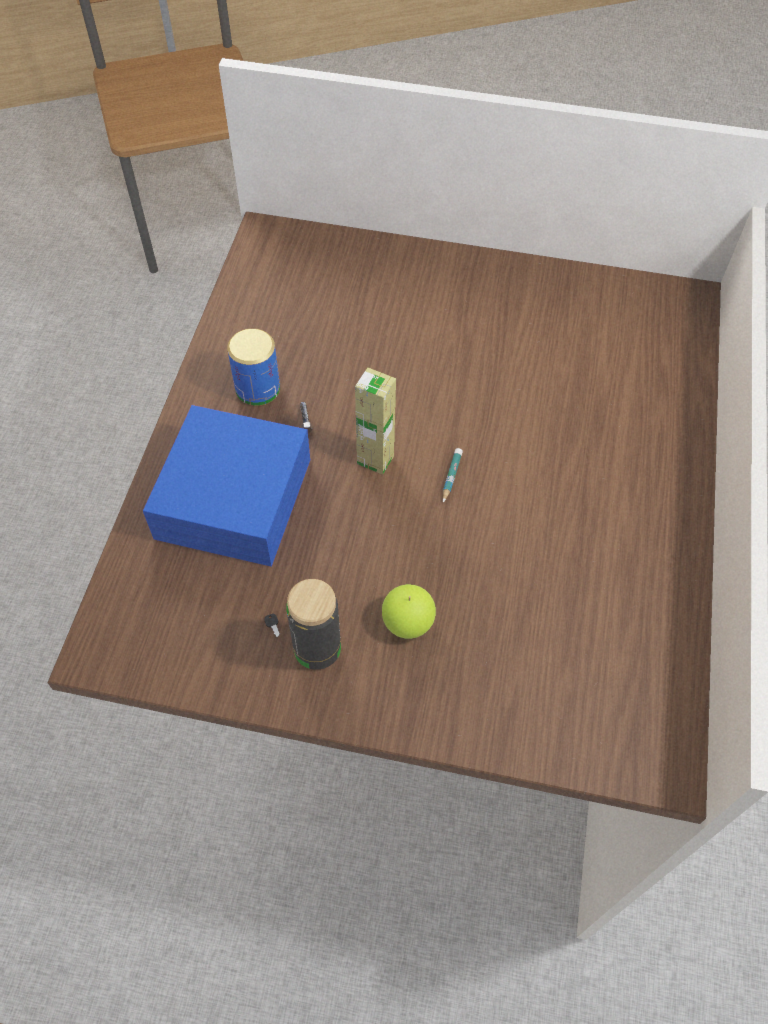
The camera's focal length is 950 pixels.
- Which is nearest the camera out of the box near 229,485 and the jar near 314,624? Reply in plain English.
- Looking at the box near 229,485 and the jar near 314,624, what sits nearer the lens is the jar.
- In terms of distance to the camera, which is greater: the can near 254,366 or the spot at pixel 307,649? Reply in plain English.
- Comparing the spot at pixel 307,649 and the can near 254,366, the more distant object is the can near 254,366.
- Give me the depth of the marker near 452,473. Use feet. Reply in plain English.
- The marker near 452,473 is at a depth of 4.9 ft.
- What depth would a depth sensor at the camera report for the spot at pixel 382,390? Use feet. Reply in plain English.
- Measured from the camera, the spot at pixel 382,390 is 4.4 ft away.
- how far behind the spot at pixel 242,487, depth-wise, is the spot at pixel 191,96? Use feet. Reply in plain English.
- How much farther the spot at pixel 191,96 is than the spot at pixel 242,487 from the camera: 4.5 ft.
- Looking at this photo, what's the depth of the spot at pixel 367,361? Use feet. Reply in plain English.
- Relative to the camera, the spot at pixel 367,361 sits at a depth of 5.3 ft.
